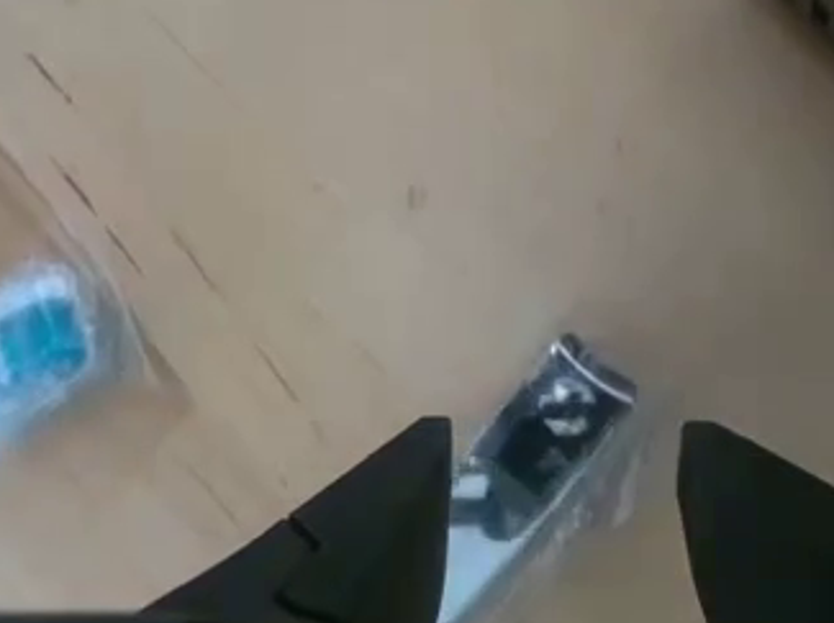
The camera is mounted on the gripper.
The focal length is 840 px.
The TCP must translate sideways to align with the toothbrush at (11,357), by 0.093 m to the left.
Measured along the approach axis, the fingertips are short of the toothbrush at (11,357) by 0.031 m.
